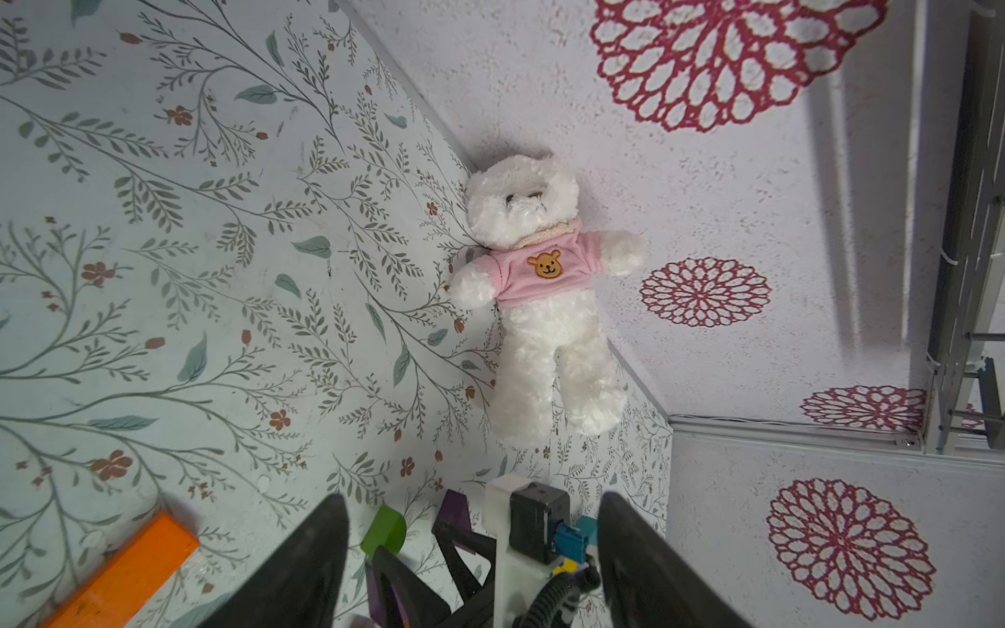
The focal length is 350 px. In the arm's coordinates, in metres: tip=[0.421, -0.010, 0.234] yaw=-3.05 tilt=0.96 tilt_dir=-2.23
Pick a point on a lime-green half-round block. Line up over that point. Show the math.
Lime-green half-round block: pixel (385, 533)
Going straight down, the gripper lands at: (259, 428)
Gap right in the image ≈ -0.026 m, after correcting for the viewing angle (in raw pixels, the point is right of the landing spot)
Gap up in the image ≈ 0.001 m
Image right, in the arm's axes = (cos(yaw), sin(yaw)) = (cos(-3.05), sin(-3.05)) = (-0.996, -0.091)
Image up, in the arm's axes = (-sin(yaw), cos(yaw)) = (0.091, -0.996)
Move = gap right × image right + gap up × image up = -0.026 × (-0.996, -0.091) + 0.001 × (0.091, -0.996) = (0.026, 0.001) m
New position = tip + move = (0.421, -0.010) + (0.026, 0.001) = (0.447, -0.009) m
Length of the move = √(0.026² + 0.001²) = 0.026 m
Lined up before the move (within 0.02 m)? 0.026 ≥ 0.02, so no
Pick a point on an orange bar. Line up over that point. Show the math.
Orange bar: pixel (123, 585)
Going straight down, the gripper lands at: (259, 428)
Gap right in the image ≈ -0.062 m
Gap up in the image ≈ -0.071 m
Image right, in the arm's axes = (cos(yaw), sin(yaw)) = (cos(-3.05), sin(-3.05)) = (-0.996, -0.091)
Image up, in the arm's axes = (-sin(yaw), cos(yaw)) = (0.091, -0.996)
Move = gap right × image right + gap up × image up = -0.062 × (-0.996, -0.091) + (-0.071) × (0.091, -0.996) = (0.055, 0.076) m
New position = tip + move = (0.421, -0.010) + (0.055, 0.076) = (0.476, 0.066) m
Length of the move = √(0.055² + 0.076²) = 0.094 m
Lined up before the move (within 0.02 m)? 0.094 ≥ 0.02, so no
